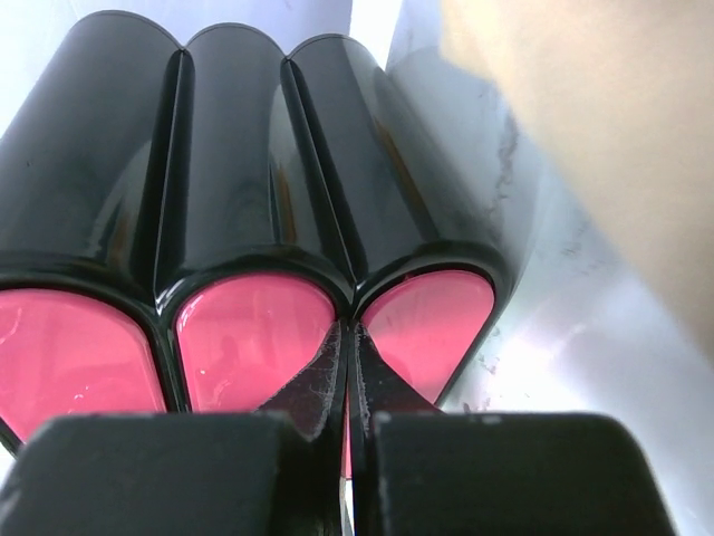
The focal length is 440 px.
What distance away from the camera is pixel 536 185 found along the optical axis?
0.149 m

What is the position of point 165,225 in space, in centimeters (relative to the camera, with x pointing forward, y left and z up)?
(14.7, 6.4, 1.5)

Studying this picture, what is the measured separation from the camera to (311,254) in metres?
0.131

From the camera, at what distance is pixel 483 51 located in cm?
17.5

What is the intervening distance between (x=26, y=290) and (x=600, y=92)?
6.59 inches

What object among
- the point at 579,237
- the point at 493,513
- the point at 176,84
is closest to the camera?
the point at 493,513

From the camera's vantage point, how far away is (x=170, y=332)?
0.436 feet

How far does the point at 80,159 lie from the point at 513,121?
0.151 metres

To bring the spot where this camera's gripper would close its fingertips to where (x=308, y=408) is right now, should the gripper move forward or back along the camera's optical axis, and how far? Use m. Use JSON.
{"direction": "back", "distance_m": 0.071}

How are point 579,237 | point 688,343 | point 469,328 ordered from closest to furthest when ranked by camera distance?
1. point 688,343
2. point 579,237
3. point 469,328

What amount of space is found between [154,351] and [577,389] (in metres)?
0.132

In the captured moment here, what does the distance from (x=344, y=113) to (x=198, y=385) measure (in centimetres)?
12.2

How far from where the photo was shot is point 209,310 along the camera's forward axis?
0.427 ft

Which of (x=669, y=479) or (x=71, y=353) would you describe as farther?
(x=71, y=353)

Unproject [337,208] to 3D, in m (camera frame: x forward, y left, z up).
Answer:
(0.154, 0.006, 0.021)

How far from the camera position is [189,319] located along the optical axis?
131 mm

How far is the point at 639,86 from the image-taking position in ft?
0.358

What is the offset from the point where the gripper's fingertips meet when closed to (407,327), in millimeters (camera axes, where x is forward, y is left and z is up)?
(4, -20, 0)

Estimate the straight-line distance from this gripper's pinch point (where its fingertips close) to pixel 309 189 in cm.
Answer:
5.2

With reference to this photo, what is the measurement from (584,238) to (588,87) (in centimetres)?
4.3

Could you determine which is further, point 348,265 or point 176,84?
point 176,84

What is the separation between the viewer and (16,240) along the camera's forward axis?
0.120m

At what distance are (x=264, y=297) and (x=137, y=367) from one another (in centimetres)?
4.9

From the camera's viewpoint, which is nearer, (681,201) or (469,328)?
(681,201)

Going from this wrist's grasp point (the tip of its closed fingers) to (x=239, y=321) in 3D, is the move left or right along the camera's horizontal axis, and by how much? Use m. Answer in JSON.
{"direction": "left", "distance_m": 0.034}

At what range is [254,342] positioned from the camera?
0.464 feet

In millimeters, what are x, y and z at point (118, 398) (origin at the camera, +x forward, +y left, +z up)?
(146, 80, -43)
